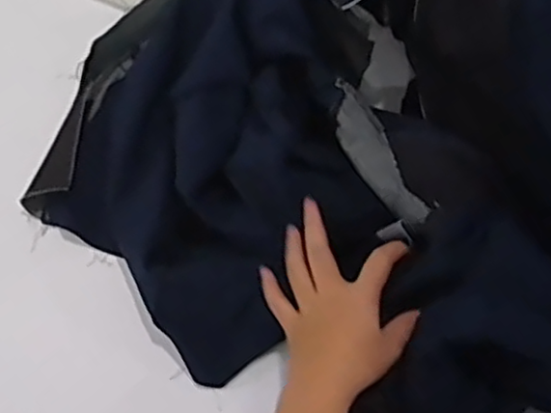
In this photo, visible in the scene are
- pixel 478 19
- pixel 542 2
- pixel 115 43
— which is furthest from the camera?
pixel 115 43

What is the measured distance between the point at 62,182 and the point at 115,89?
3.92 inches

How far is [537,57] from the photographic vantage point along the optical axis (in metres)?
0.50

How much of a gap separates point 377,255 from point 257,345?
12.6 cm

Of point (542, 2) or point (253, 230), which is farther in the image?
point (253, 230)

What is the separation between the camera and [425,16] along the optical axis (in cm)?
58.4

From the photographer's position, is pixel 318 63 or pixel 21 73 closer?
pixel 318 63

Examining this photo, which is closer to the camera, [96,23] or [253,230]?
[253,230]

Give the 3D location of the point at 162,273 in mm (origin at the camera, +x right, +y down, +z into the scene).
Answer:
(-92, 56, 569)

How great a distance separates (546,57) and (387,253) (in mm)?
185

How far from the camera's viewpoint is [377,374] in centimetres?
48.7

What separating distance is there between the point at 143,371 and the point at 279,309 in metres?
0.13

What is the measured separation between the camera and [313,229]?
0.56 m

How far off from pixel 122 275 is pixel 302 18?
0.28m

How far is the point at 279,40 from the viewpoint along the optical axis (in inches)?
23.72

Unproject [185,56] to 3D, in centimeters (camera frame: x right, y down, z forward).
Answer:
(-8.0, -13.4, 64.4)

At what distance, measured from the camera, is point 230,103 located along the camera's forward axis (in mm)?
597

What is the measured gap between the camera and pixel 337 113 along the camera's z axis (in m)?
0.59

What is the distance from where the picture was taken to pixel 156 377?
22.69 inches

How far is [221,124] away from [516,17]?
0.821 feet

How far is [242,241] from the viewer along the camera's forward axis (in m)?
0.57

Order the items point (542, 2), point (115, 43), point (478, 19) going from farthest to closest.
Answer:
point (115, 43), point (478, 19), point (542, 2)

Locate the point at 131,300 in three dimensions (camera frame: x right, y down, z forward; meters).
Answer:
(-0.126, 0.084, 0.612)
